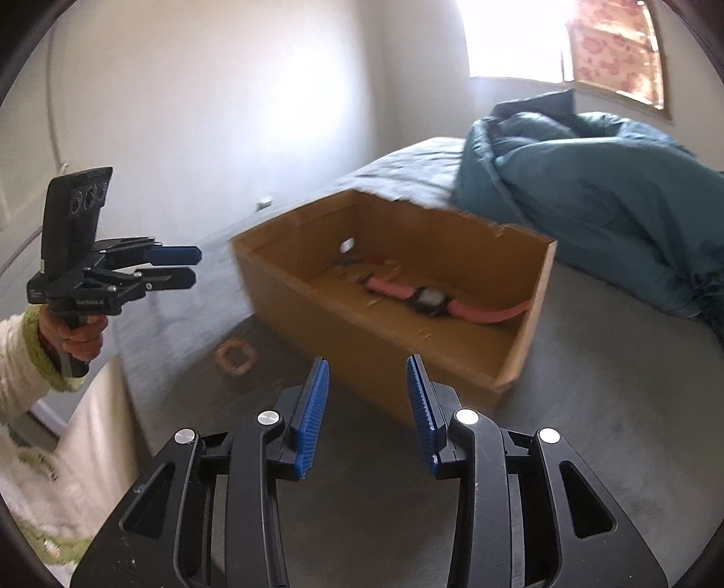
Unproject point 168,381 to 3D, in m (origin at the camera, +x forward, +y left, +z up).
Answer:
(0.262, 0.241, -0.096)

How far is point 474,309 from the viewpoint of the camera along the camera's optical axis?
1.080 feet

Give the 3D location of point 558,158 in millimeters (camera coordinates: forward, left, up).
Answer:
(364, -332, 250)

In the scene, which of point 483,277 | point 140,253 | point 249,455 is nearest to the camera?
point 249,455

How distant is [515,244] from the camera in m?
0.29

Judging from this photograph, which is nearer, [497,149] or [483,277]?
[483,277]

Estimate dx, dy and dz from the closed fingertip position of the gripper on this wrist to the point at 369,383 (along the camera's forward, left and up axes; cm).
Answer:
(9.0, 0.1, -3.0)

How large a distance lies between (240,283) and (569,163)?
587mm

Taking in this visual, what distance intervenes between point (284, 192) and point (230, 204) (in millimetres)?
344

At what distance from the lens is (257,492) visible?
1.92 inches

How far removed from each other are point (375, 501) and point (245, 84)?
5.536 feet

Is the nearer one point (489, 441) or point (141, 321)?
point (489, 441)

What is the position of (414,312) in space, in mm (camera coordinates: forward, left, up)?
(344, -56, -14)

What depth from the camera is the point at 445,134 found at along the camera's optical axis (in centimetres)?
171.0

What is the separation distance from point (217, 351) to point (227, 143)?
1.33 meters

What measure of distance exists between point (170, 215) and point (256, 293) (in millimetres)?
1226

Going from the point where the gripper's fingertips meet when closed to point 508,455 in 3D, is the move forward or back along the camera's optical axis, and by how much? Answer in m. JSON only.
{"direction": "back", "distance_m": 0.065}

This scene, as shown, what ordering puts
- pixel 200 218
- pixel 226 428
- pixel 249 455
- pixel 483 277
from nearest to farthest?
pixel 249 455 → pixel 226 428 → pixel 483 277 → pixel 200 218

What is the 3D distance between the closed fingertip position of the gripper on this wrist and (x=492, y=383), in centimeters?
6.5

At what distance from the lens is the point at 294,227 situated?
1.137 feet

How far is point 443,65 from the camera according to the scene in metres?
1.37

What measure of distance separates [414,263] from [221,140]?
1.31 meters

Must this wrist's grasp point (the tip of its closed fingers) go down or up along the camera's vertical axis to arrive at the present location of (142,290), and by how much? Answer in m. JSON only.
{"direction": "up", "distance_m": 0.045}

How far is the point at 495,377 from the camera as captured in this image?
10.23 inches

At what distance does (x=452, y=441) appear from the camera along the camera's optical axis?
0.07m

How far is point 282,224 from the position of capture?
1.080 feet

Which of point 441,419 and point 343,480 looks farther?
point 343,480
